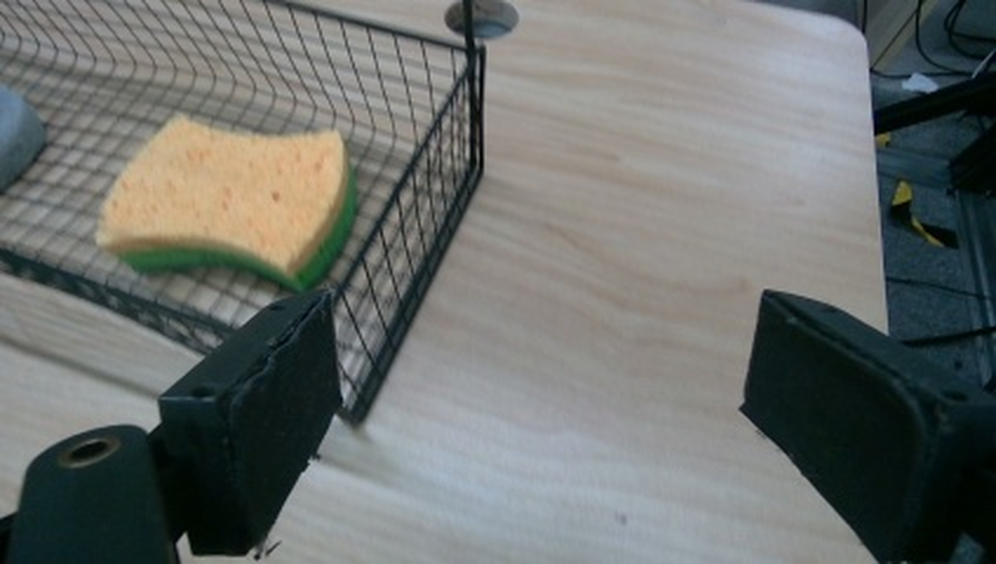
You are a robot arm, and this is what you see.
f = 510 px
(1) How long is the sponge in reality, in centimetres? Roughly is fine. Reply in plain English.
Solution: Best guess, 11 cm.
(2) what depth is the sponge at
Give it in centimetres. Roughly is fine. Reply in plain English.
Solution: 22 cm, roughly.
